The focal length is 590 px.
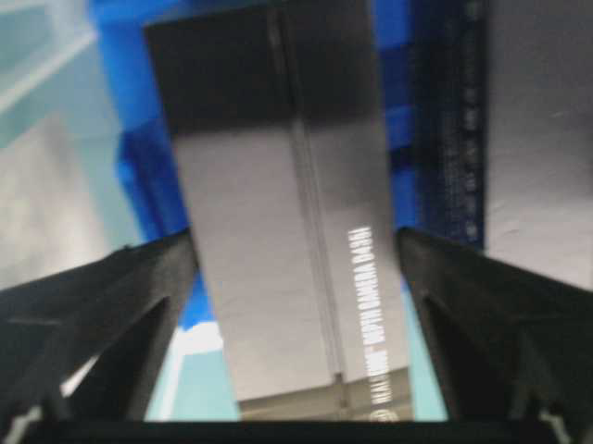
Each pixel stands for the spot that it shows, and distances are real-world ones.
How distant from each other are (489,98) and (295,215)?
2.20 inches

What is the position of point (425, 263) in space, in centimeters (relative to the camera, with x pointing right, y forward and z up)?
(3.2, 13.5, -1.0)

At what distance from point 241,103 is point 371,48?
0.03 metres

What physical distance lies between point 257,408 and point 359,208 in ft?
0.23

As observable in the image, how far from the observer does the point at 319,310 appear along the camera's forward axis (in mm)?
164

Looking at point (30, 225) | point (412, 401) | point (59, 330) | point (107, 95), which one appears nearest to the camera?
point (59, 330)

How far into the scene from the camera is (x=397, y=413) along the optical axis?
7.18 inches

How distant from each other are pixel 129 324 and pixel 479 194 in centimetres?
9.8

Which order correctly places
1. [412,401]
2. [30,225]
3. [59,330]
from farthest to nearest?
[412,401], [30,225], [59,330]

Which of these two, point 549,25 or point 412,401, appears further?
point 412,401

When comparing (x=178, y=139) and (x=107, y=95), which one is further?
(x=107, y=95)

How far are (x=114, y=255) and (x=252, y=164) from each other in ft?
0.13

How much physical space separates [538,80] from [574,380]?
82 mm

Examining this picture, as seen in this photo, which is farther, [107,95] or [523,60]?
[107,95]

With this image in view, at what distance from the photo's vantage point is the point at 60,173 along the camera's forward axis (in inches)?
6.66

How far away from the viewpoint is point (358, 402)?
0.18 m

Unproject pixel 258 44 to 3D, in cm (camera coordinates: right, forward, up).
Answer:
(-0.6, 13.2, 3.9)

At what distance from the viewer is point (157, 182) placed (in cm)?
23.0

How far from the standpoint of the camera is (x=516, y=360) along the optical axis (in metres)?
0.09

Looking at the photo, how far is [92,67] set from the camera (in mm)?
206

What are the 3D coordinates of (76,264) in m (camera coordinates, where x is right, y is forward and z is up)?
(-0.060, 0.169, -0.013)

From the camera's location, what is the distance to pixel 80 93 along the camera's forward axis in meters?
0.19

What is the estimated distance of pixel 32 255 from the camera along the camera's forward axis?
148 mm
